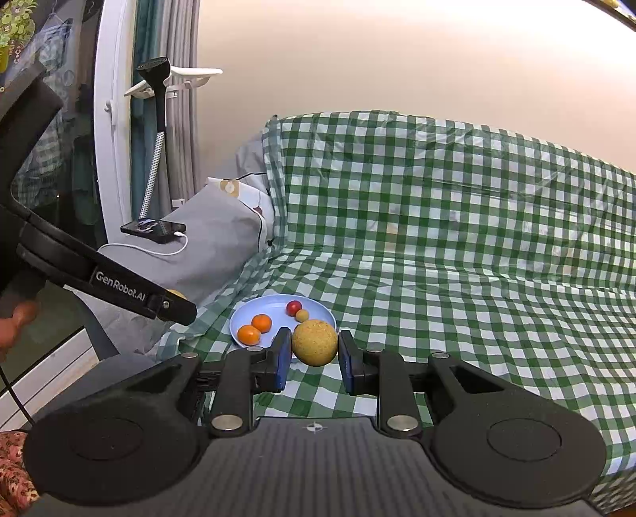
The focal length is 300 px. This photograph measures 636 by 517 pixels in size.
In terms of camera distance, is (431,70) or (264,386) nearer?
(264,386)

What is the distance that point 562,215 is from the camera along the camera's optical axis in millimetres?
662

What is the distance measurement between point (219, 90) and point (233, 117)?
14.4 cm

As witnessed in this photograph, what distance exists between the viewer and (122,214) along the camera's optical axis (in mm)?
1064

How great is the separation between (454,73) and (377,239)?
625 millimetres

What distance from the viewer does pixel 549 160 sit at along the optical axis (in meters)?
0.648

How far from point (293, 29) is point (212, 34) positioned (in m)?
0.378

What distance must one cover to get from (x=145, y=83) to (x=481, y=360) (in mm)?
1191

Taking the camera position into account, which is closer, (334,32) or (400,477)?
(400,477)

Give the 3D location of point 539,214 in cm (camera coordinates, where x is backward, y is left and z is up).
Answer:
(-68.8, -66.1, 15.5)

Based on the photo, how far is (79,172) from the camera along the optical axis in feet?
2.930

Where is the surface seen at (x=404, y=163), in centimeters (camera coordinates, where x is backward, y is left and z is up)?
(-77.8, -25.0, 29.0)

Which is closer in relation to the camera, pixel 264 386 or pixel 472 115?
pixel 264 386

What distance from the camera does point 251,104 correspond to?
101.0 centimetres

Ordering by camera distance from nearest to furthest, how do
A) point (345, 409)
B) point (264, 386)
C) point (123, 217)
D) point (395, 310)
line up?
point (264, 386) → point (345, 409) → point (395, 310) → point (123, 217)

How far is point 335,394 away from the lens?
41.1cm

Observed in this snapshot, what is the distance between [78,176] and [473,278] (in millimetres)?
1463

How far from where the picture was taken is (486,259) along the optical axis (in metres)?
0.770

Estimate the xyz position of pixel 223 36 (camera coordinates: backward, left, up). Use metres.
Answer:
(-0.915, 0.379, 0.950)

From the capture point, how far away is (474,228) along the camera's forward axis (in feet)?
2.500

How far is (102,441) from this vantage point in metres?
0.041

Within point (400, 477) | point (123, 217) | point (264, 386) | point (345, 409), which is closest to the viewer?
point (400, 477)

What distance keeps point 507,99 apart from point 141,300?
108.4 centimetres
